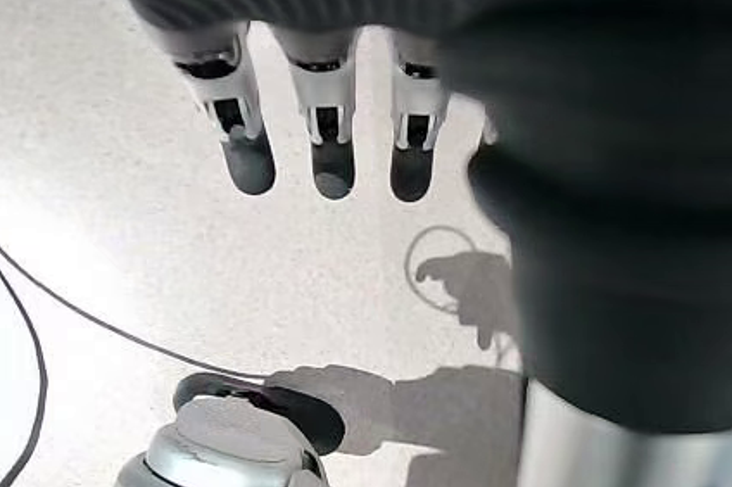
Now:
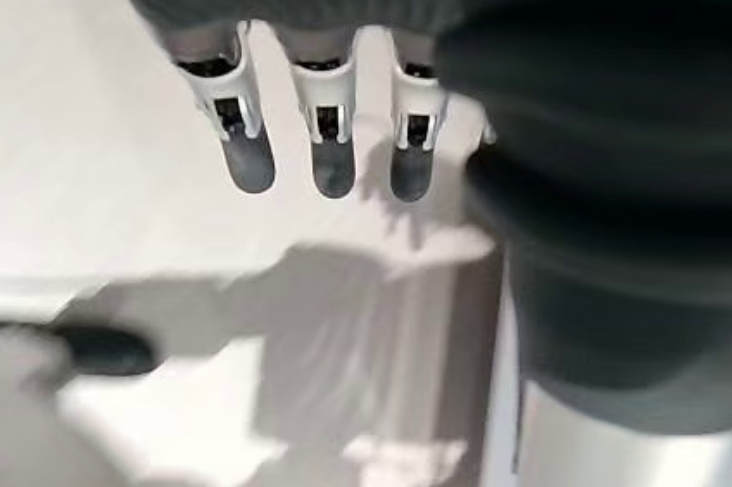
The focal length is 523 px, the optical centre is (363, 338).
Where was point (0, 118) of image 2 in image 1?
[288, 214]
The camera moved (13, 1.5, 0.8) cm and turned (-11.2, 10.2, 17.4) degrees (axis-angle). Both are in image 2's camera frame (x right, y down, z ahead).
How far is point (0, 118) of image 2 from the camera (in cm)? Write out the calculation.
Match in image 1: (288, 214)
Lens distortion: too large to triangulate
Depth by eye ≈ 58.2 cm
